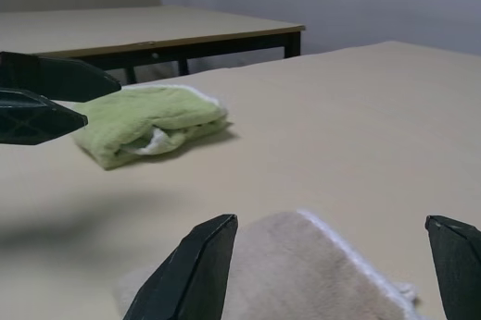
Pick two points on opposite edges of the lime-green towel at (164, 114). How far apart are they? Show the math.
True size ≈ 16.2 cm
Opposite edges: (75, 141), (215, 99)
Size in pixels = √((215 − 75)² + (141 − 99)²) = 146 px
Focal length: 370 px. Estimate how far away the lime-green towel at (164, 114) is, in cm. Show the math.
Distance = focal length × true size / size in pixels = 370 × 16.2 / 146 = 41.1 cm
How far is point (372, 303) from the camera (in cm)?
18.5
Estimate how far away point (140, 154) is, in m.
0.398
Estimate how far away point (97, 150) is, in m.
0.378
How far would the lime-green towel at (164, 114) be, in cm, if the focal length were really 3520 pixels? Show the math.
Distance = focal length × true size / size in pixels = 3520 × 16.2 / 146 = 390.6 cm
